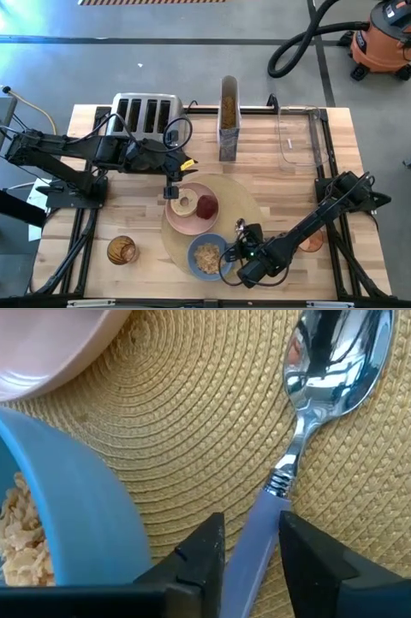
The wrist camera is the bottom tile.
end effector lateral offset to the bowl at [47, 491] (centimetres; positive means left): 5.8
